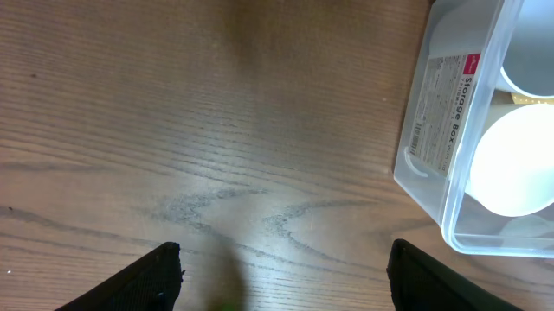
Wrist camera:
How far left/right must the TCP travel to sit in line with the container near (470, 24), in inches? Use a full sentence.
Taken left-right from the claw, the container near (470, 24) is located 4.9 inches to the right.
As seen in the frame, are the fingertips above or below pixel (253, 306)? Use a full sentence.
The fingertips appear above pixel (253, 306) in the frame.
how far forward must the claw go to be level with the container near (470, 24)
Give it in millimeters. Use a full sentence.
The approach depth from the fingertips to the container near (470, 24) is about 127 millimeters.
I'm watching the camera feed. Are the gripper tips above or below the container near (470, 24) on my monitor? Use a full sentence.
The gripper tips appear below the container near (470, 24) in the photo.
